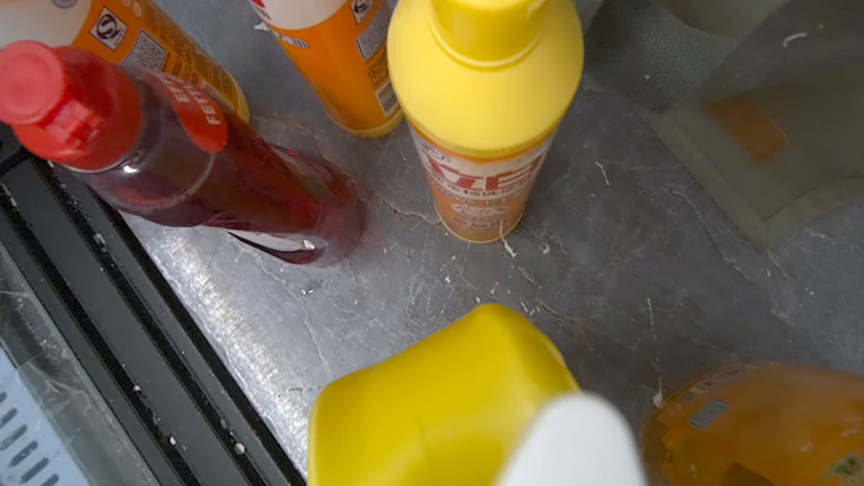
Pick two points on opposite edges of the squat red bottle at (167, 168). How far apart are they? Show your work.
Actual size ≈ 4.4 cm
Opposite edges: (149, 220), (197, 86)
Apparent size = √((197 − 149)² + (220 − 86)²) = 142 px
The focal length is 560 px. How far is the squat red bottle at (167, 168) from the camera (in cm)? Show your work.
Distance = focal length × actual size / apparent size = 560 × 4.4 / 142 = 17.4 cm
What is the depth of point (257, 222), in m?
0.215
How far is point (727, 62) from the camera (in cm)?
18.4
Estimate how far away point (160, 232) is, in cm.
34.2
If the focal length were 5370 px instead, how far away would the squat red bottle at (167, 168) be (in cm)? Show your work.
Distance = focal length × actual size / apparent size = 5370 × 4.4 / 142 = 166.4 cm
